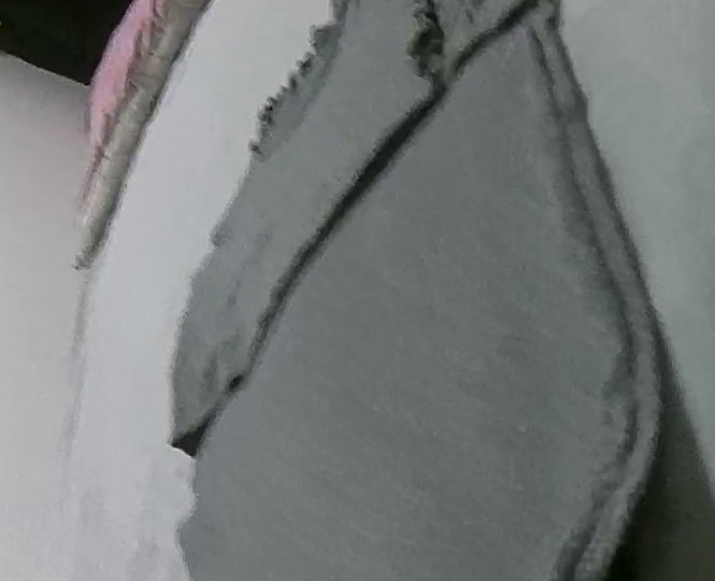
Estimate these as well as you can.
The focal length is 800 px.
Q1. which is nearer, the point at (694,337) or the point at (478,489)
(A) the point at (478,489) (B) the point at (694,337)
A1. B

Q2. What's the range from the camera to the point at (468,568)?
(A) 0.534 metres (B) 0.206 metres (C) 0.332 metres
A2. B

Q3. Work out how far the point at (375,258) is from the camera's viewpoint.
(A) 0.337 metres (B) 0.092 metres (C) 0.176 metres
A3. A

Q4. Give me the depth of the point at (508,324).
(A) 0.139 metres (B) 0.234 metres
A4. B

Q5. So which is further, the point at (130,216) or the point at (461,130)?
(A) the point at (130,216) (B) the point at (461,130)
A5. A

